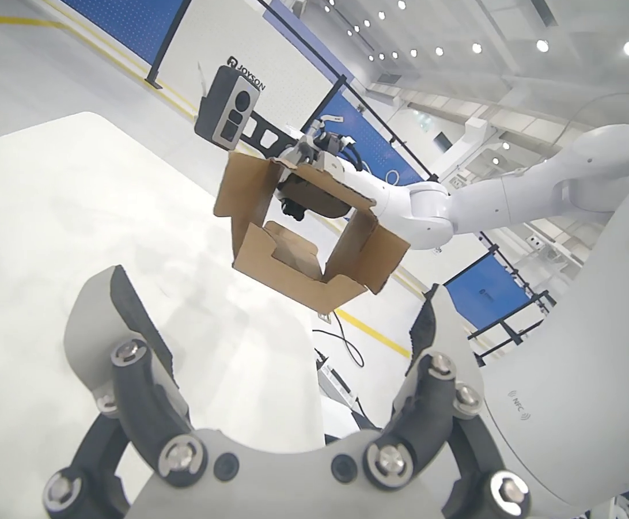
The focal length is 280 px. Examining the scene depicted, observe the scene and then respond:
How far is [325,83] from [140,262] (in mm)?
2800

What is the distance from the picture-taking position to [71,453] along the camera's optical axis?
0.184 metres

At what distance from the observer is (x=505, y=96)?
191.08 inches

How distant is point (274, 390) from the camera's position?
393 mm

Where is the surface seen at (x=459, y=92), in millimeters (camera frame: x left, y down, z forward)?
(-2759, -3181, 5491)

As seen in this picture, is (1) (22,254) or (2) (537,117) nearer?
(1) (22,254)

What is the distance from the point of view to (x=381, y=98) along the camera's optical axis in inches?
235.61

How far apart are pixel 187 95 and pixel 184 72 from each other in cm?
18.7

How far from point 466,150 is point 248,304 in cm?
566.7

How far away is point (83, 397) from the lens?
0.216 m

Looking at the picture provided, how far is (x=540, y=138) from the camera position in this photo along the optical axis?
443.5cm

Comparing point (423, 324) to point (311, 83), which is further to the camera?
point (311, 83)

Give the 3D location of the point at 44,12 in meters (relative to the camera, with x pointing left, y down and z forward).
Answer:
(2.279, -2.131, 1.962)

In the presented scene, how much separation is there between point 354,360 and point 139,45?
3.217 meters

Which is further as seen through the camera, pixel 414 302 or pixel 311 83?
pixel 414 302

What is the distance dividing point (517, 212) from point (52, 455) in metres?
0.664

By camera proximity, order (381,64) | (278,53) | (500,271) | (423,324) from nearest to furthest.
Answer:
1. (423,324)
2. (278,53)
3. (500,271)
4. (381,64)

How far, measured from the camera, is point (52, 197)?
32.5 centimetres

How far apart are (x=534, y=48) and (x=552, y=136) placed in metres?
1.261

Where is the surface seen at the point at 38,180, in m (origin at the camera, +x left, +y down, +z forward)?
(0.370, -0.109, 0.325)

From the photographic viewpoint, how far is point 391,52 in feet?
19.345

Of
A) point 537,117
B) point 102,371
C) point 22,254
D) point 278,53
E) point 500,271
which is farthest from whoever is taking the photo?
point 537,117

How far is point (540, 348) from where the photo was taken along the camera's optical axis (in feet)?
1.223
